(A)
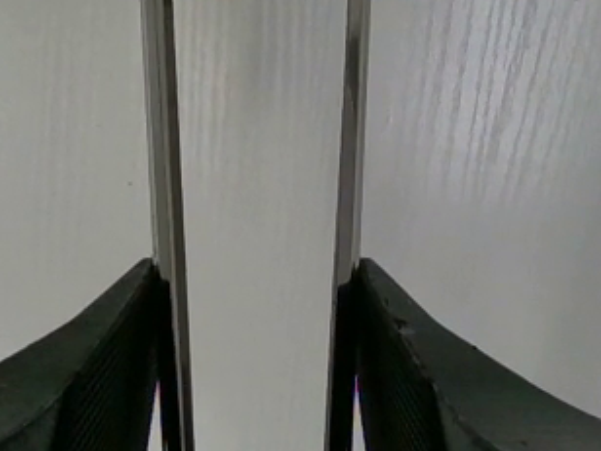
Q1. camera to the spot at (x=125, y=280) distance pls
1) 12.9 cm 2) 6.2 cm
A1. 1

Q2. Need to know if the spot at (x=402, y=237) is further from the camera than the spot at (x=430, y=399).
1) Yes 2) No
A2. 1

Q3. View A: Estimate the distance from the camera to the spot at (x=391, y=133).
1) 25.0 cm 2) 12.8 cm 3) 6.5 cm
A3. 1

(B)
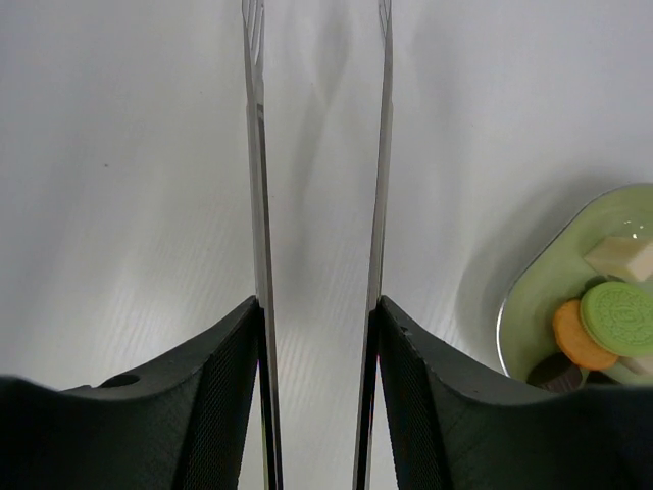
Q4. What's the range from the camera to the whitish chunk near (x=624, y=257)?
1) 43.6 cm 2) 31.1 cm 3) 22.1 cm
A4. 3

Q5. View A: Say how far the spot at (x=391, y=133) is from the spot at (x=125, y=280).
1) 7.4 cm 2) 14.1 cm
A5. 2

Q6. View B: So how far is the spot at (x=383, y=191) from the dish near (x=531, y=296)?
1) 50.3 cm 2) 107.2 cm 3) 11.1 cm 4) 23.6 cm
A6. 3

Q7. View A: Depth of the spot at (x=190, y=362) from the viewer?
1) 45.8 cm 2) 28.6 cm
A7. 2

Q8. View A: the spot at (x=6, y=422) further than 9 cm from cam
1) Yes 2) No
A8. 2

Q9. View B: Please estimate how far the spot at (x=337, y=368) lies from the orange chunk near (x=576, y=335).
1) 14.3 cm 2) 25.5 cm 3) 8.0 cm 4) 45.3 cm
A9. 1

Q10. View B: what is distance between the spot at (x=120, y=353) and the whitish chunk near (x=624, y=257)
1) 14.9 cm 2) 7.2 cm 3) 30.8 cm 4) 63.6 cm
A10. 3

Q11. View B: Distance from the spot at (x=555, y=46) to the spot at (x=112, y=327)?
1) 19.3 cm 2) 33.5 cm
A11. 2

